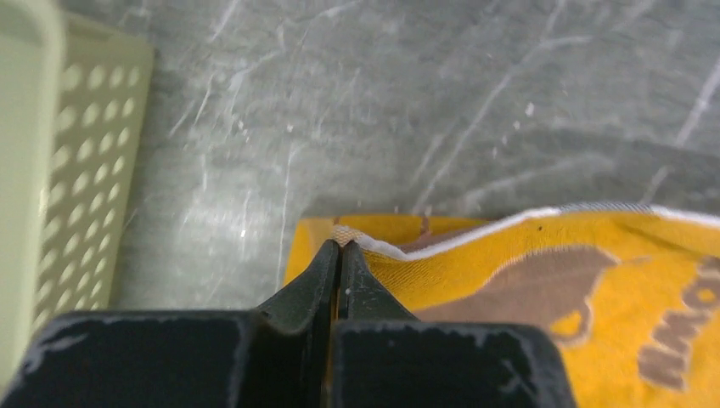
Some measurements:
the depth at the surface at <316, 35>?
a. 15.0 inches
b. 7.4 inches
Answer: b. 7.4 inches
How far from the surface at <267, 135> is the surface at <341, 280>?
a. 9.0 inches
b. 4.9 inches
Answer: b. 4.9 inches
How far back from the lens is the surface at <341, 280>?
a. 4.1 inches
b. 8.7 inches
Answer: a. 4.1 inches
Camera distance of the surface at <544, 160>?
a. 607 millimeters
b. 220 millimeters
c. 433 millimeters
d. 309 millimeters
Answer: b. 220 millimeters
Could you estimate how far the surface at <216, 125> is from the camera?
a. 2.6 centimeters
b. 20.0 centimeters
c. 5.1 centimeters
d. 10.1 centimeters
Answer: b. 20.0 centimeters
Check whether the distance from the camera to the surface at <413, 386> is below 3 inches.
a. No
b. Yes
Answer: b. Yes
